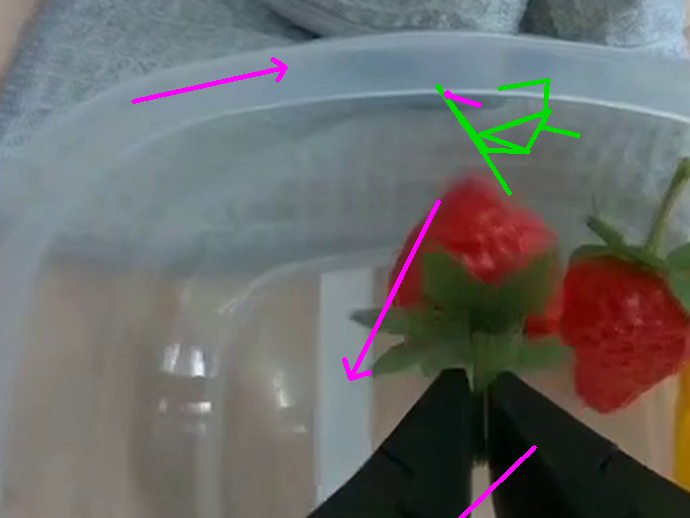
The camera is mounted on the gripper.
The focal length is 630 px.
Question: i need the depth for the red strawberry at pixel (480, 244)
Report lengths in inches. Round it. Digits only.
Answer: 4

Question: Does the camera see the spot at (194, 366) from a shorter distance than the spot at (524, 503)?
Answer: No

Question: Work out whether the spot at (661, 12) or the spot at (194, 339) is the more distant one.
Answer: spot at (194, 339)

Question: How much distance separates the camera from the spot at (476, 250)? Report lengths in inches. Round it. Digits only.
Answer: 4

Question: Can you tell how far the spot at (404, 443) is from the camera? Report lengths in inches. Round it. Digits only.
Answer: 3

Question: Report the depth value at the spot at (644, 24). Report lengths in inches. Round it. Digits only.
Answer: 5

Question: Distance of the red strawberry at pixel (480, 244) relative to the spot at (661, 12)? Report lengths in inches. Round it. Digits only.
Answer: 3

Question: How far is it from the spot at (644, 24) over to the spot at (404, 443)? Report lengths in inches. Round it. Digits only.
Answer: 4

